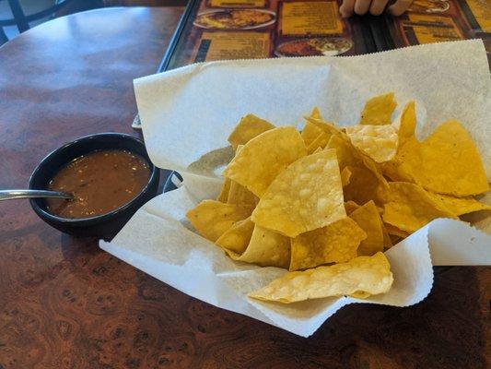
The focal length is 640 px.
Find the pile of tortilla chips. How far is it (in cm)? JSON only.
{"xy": [336, 198], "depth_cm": 42.3}
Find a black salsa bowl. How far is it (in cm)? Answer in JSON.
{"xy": [102, 220], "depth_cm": 47.5}
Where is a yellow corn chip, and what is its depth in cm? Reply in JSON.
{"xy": [332, 280], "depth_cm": 40.6}
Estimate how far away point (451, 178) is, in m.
0.49
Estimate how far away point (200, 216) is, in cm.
45.7
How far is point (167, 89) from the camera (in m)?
0.54
